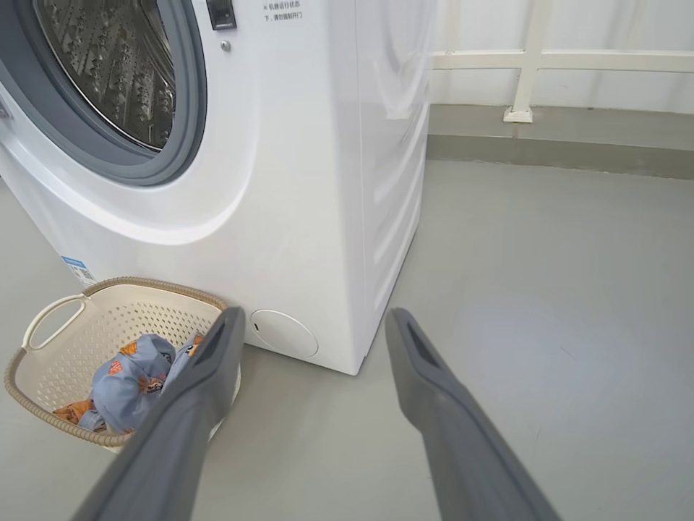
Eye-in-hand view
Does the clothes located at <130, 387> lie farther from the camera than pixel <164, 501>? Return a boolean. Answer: true
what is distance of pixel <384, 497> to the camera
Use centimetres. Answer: 40.9 centimetres
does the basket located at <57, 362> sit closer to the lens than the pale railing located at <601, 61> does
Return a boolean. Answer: true
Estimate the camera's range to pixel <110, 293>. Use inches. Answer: 20.7 inches
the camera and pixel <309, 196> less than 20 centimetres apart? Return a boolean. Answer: false
